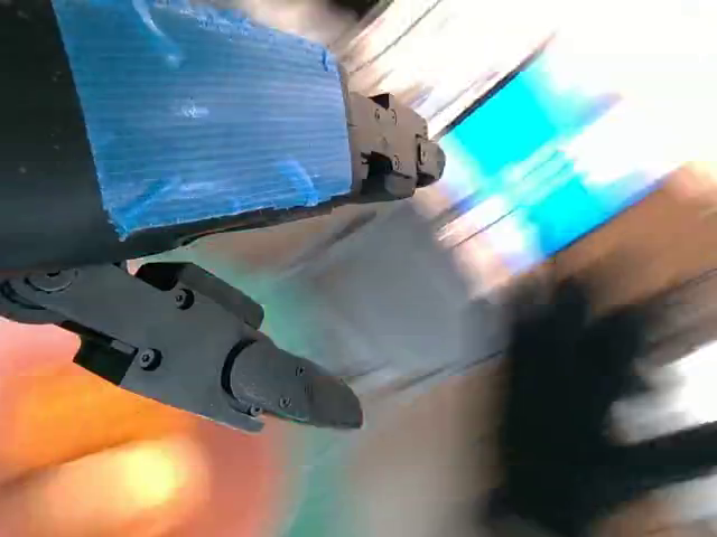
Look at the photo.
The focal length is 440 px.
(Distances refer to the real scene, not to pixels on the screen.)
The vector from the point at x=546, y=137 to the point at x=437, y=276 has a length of 563 mm.
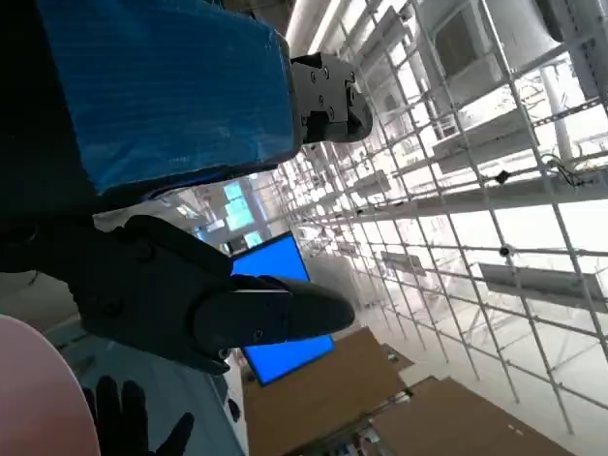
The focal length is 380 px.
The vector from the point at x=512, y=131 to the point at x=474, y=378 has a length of 2606 mm.
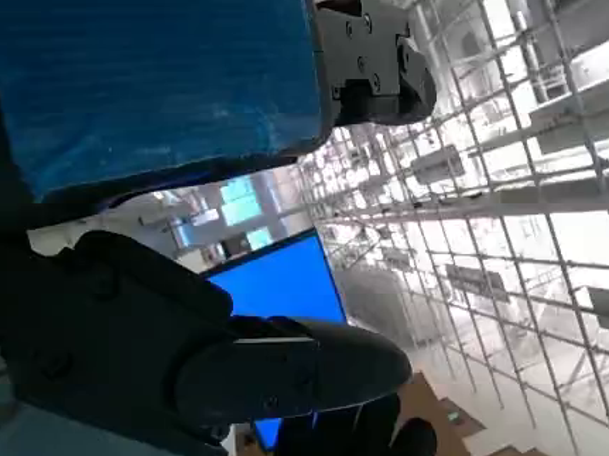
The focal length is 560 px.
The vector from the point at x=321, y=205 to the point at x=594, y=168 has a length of 3324 mm.
